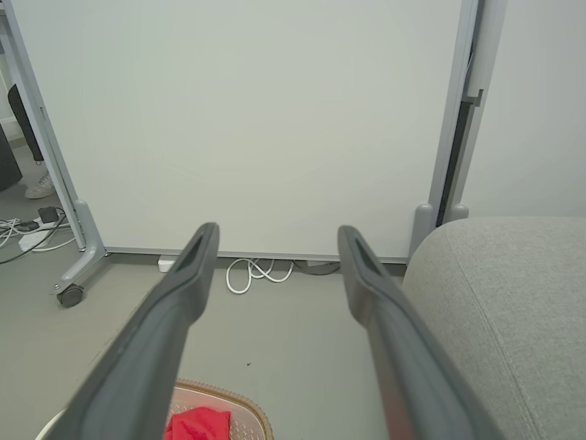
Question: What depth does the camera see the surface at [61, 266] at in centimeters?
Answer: It's roughly 97.7 centimetres from the lens.

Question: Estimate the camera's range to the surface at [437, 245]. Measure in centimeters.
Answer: Its depth is about 45.3 centimetres.

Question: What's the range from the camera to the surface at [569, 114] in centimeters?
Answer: Roughly 60.7 centimetres.

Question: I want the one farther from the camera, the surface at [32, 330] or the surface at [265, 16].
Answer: The surface at [32, 330] is further.

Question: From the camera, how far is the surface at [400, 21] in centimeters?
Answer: 56.9 centimetres.

